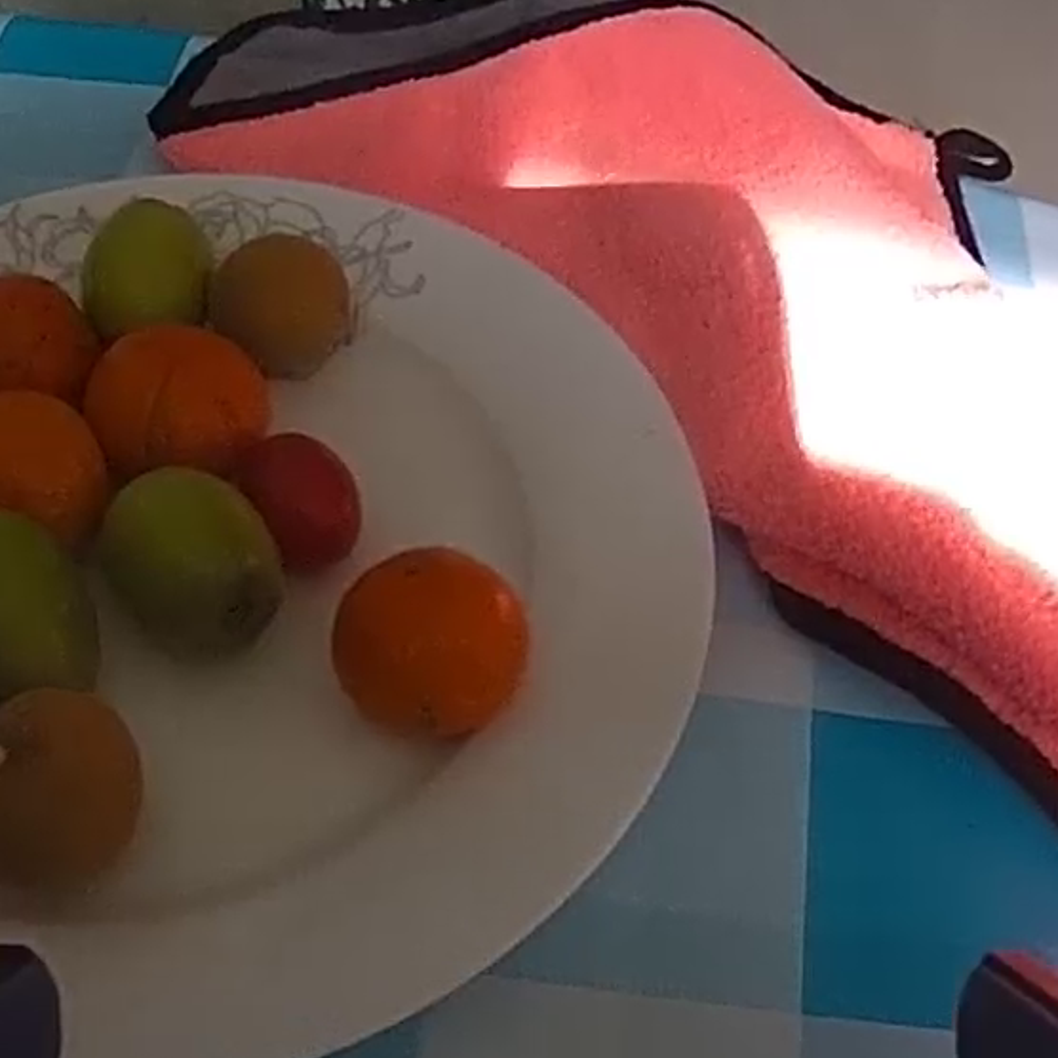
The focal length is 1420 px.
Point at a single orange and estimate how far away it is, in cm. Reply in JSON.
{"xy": [432, 638], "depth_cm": 21.5}
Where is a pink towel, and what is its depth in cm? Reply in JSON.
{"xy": [775, 301], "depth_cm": 26.7}
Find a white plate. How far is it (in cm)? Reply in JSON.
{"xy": [528, 415], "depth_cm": 26.7}
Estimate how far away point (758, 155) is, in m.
0.29
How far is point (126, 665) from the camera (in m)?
0.23
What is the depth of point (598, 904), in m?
0.22
